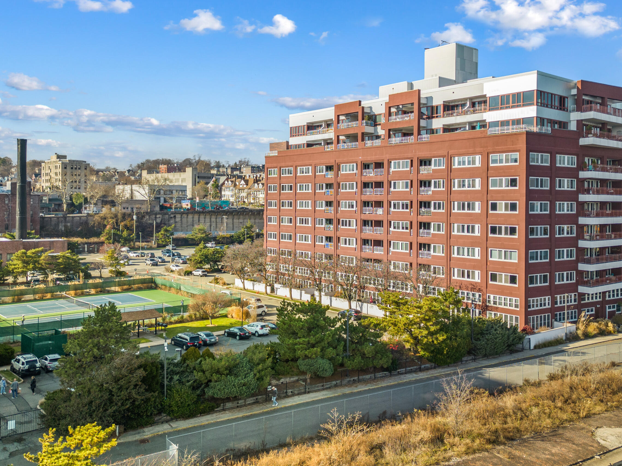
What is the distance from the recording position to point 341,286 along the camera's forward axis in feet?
229

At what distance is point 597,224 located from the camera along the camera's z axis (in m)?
59.8

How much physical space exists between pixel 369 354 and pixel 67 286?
52.8 m

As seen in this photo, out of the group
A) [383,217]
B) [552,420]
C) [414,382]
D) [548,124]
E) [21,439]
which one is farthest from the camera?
[383,217]

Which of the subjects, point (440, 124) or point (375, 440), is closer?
point (375, 440)

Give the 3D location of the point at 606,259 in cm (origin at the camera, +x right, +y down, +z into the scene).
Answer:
(3277, 288, 6094)

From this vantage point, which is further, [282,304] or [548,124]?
[548,124]

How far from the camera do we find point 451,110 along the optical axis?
6569 cm

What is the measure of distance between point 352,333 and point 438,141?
28734 millimetres

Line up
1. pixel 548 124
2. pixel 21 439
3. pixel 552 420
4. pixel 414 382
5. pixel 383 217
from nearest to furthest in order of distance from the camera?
1. pixel 21 439
2. pixel 552 420
3. pixel 414 382
4. pixel 548 124
5. pixel 383 217

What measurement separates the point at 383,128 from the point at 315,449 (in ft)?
161

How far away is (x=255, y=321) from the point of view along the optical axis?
62.0m

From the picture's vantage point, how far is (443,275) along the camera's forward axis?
61.8 meters

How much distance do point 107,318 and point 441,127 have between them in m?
47.3

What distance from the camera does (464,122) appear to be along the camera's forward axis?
63772 mm

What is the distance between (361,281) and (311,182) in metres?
17.7

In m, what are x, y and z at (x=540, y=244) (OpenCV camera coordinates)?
(23.32, 1.15, 55.62)

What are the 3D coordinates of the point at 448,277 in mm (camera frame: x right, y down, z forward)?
(15340, 4897, 61047)

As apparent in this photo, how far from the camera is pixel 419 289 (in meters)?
63.1

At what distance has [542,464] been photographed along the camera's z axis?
29.8m

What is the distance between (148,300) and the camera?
240ft

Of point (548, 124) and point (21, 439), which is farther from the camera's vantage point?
point (548, 124)

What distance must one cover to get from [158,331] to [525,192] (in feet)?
131
